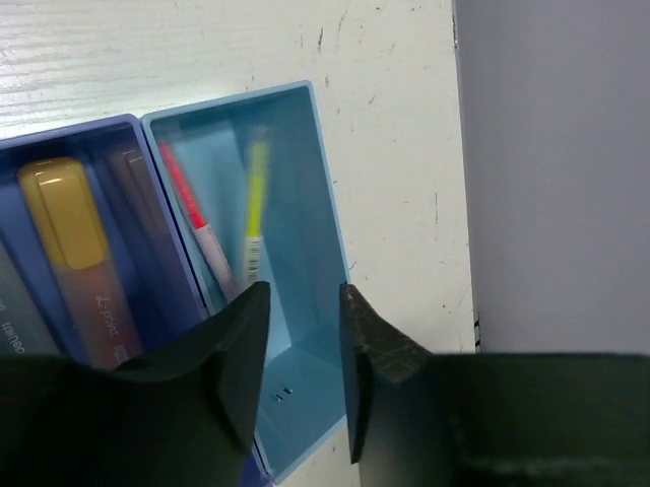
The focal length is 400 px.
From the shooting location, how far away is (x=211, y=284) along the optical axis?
224 millimetres

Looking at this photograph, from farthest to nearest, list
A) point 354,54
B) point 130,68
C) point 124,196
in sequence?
point 354,54, point 130,68, point 124,196

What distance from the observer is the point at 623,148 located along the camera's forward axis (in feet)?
1.137

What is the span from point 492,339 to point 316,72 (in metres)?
0.430

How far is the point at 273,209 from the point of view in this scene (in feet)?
0.737

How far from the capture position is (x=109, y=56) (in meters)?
0.178

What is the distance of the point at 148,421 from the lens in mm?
62

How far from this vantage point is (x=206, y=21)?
0.204 meters

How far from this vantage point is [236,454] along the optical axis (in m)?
0.116

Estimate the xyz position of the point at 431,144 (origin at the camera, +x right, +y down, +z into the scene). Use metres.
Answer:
(0.100, -0.091, 0.351)

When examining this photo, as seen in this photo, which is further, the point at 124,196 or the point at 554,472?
the point at 124,196

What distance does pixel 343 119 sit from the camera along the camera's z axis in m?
0.278

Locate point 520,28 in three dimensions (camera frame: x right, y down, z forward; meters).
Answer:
(0.187, -0.202, 0.363)

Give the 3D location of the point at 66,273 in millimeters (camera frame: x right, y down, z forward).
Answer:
(-104, 11, 164)

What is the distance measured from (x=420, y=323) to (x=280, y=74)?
0.840 feet

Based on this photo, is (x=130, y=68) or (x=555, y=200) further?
(x=555, y=200)

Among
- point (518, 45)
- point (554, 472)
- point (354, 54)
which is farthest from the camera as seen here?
point (518, 45)

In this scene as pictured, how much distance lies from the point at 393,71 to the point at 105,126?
0.799 feet

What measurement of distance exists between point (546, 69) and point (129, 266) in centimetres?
38.7

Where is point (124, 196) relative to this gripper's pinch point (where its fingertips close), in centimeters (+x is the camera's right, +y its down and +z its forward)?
(-7.4, -3.8, 1.4)

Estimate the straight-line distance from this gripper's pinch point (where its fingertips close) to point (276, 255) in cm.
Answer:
9.5

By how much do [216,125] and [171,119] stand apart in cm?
7.8

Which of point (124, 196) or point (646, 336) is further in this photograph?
point (646, 336)

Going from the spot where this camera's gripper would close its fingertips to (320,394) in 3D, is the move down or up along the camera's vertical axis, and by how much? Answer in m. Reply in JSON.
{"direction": "down", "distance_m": 0.066}

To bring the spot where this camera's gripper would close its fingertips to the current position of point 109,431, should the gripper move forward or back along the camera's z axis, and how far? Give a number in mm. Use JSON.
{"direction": "back", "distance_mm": 95}

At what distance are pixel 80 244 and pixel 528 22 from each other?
40.3cm

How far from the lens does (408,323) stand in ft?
1.202
